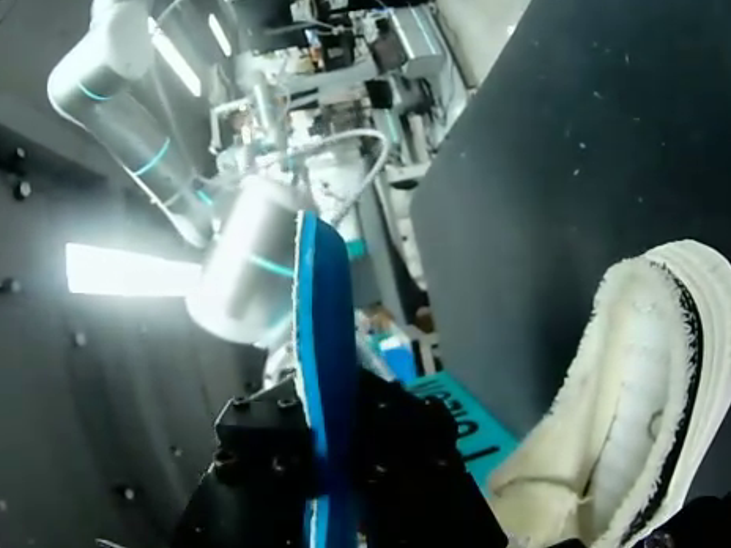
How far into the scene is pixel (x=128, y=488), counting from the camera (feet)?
About 6.6 feet.
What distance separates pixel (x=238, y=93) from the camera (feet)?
Looks like 15.5 feet.
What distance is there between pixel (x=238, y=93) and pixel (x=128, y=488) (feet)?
Estimated: 19.0 feet.
